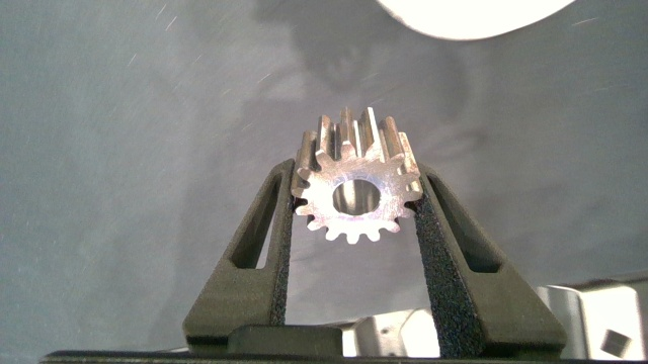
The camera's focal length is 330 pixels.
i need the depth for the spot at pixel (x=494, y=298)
70 mm
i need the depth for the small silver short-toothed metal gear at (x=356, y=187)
108 mm
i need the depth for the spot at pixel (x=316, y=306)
293 mm
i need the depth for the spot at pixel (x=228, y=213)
236 mm
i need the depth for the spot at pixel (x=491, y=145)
217 mm
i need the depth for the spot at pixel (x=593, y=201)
245 mm
